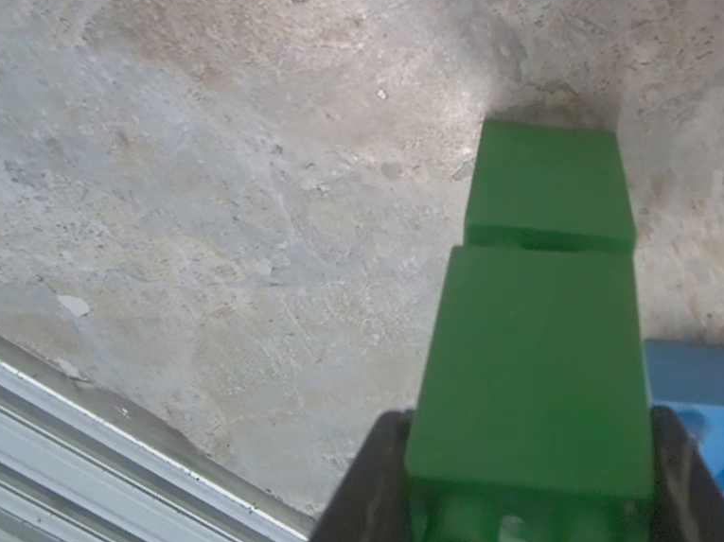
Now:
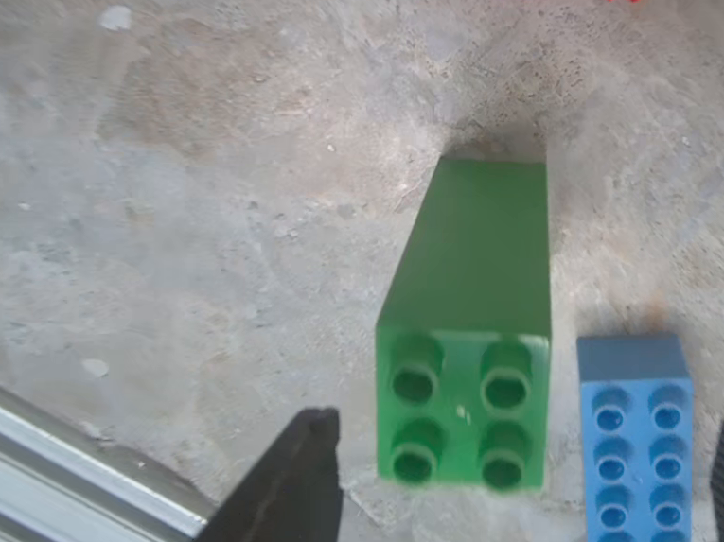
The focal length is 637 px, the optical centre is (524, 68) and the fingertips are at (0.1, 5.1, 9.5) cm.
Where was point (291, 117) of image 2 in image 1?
[335, 51]
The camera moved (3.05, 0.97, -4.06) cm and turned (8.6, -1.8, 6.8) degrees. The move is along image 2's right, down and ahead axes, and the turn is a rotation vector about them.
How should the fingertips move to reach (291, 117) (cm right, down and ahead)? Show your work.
Match in image 1: (335, 51)
Lens distortion: small
With the camera's turn undone = (335, 51) rotated by (-8.6, 1.8, -6.8) degrees = (360, 168)
Shift in x = 360 - 291 = 69 px
Pixels from centre = 360 - 524 = -164 px
Depth = (focal length * move right - pixels from centre * move ahead) / shift = (637 * 3.05 - (-164) * (-4.06)) / 69 = (1942.85 - 665.84) / 69 = 1277.01 / 69 = 18.5 cm
Right of the camera = (x - centre x) * depth / focal length = (291 - 524) * 18.5 / 637 = -6.8 cm
Down from the camera = (y - centre y) * depth / focal length = (117 - 68) * 18.5 / 637 = 1.4 cm
Offset = (right, down, depth) - fingertips = (-6.8, 1.4, 18.5) - (0.1, 5.1, 9.5) = (-6.9, -3.7, 9.0) cm
Would closing now pinch that exact spot? no
